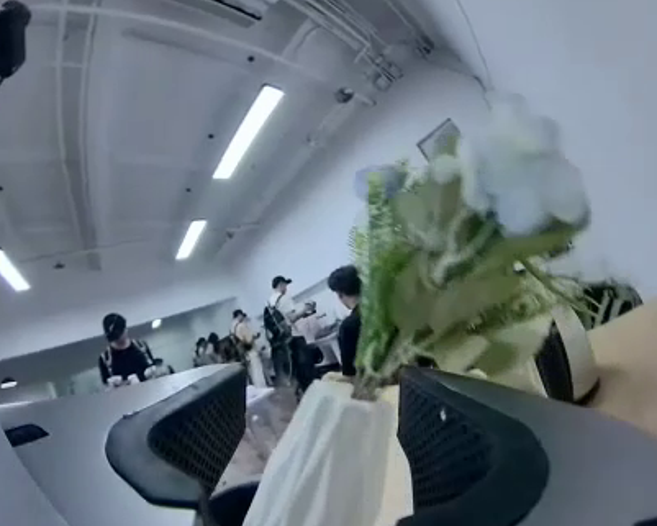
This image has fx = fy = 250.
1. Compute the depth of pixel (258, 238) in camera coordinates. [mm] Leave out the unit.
4348
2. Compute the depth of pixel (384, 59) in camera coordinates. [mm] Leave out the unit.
2085
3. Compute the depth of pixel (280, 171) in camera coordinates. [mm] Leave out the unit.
3196
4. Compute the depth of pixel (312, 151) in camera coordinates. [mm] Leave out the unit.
3137
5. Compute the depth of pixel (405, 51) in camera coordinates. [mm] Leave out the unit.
2055
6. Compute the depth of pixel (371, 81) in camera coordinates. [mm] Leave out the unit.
2324
